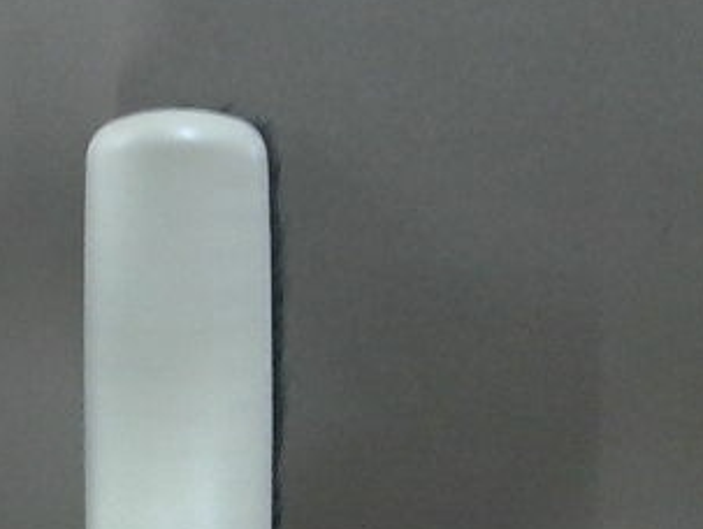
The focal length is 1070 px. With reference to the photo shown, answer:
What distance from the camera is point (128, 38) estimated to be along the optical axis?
0.273 meters

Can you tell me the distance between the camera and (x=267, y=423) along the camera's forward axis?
248mm

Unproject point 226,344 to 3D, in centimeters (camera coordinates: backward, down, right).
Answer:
(-23.6, 1.8, -2.8)

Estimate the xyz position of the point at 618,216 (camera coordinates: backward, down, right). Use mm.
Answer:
(-272, -12, 64)

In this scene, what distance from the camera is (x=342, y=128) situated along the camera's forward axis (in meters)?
0.272

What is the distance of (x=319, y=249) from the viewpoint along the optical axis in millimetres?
273

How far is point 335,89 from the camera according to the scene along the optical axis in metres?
0.272

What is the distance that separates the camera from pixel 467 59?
272mm

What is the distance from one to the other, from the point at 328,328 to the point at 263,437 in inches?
1.54

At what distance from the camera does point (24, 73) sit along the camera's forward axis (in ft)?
0.897

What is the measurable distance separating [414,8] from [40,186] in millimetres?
106

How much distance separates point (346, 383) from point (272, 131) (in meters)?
0.067

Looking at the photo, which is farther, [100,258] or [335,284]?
[335,284]

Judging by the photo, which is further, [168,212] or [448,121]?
[448,121]

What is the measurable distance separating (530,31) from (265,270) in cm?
9.0

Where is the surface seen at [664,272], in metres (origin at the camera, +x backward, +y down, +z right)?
(-0.272, 0.002, 0.075)

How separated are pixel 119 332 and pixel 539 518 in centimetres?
11.5

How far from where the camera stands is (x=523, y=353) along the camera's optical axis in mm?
273

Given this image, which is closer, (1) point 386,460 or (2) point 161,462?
(2) point 161,462

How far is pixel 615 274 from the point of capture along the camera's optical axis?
272 mm

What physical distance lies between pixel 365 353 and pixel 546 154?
67mm
